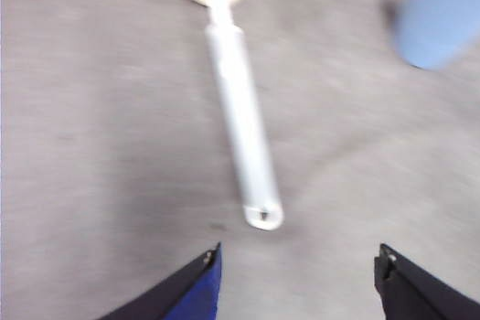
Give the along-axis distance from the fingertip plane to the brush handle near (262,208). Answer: 6 in
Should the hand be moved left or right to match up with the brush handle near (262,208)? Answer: Left
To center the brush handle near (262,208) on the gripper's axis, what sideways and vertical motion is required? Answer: 1 in left, then 2 in down
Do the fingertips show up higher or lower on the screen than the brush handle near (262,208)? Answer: Lower
